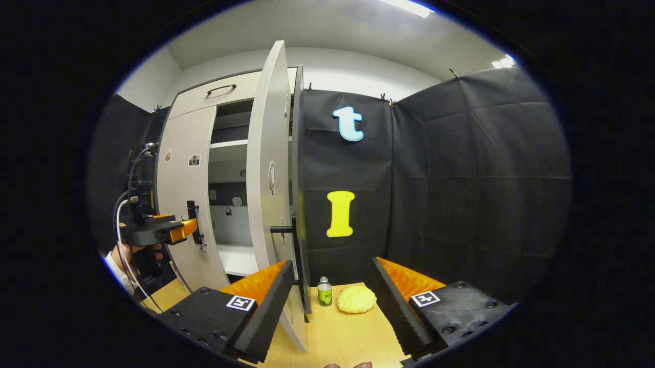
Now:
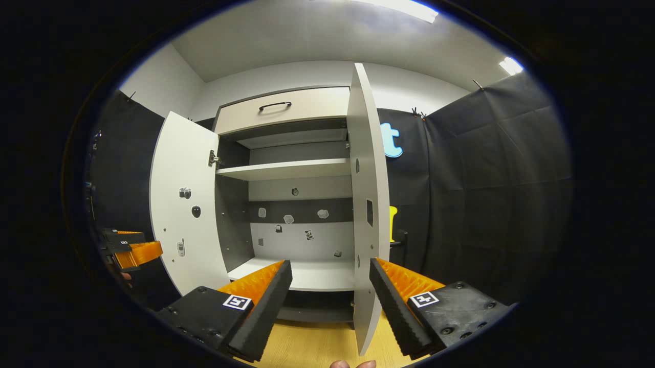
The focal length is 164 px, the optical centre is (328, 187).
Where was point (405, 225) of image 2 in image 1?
[363, 212]
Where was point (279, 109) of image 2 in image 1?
[224, 92]
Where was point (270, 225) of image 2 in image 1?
[221, 208]
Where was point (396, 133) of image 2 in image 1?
[359, 117]
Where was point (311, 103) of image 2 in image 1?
[253, 84]
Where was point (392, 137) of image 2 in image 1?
[354, 120]
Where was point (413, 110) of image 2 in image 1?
[382, 96]
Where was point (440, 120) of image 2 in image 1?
[409, 107]
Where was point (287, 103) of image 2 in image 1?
[232, 86]
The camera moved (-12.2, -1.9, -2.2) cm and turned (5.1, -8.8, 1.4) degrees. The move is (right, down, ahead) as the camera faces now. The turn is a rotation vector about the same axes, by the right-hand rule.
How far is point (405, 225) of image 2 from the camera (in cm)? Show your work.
In image 1: (363, 212)
Lens distortion: too large to triangulate
Depth ≈ 89.2 cm
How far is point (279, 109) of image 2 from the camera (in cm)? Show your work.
In image 1: (224, 92)
Lens distortion: too large to triangulate
Depth ≈ 45.5 cm
